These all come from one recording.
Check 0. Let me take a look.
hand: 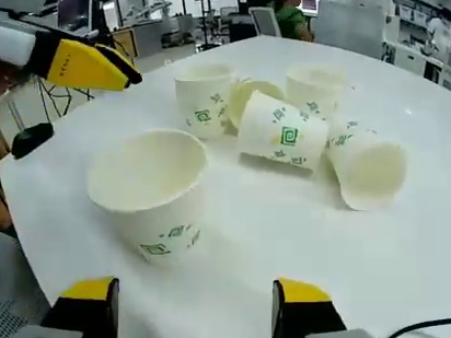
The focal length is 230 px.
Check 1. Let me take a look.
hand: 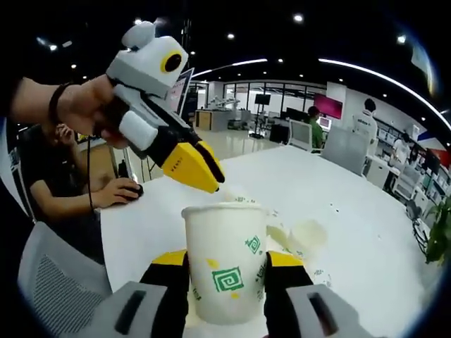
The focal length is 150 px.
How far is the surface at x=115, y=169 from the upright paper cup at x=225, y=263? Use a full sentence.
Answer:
The real-world distance between the surface at x=115, y=169 and the upright paper cup at x=225, y=263 is approximately 198.0 centimetres.
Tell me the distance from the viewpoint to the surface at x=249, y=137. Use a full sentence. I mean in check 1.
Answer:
The range from the camera to the surface at x=249, y=137 is 416.7 centimetres.
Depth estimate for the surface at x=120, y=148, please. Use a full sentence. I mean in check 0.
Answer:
The camera sees the surface at x=120, y=148 at a depth of 14.2 centimetres.
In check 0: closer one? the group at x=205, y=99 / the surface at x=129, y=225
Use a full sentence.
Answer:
Measured from the camera, the closer of the group at x=205, y=99 and the surface at x=129, y=225 is the surface at x=129, y=225.
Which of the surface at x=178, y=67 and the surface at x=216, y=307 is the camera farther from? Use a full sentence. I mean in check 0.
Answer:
When the surface at x=178, y=67 and the surface at x=216, y=307 are compared by camera distance, the farther is the surface at x=178, y=67.
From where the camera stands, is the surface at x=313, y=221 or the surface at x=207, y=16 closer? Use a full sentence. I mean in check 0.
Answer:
Comparing the surface at x=313, y=221 and the surface at x=207, y=16, the smaller distance from the camera belongs to the surface at x=313, y=221.
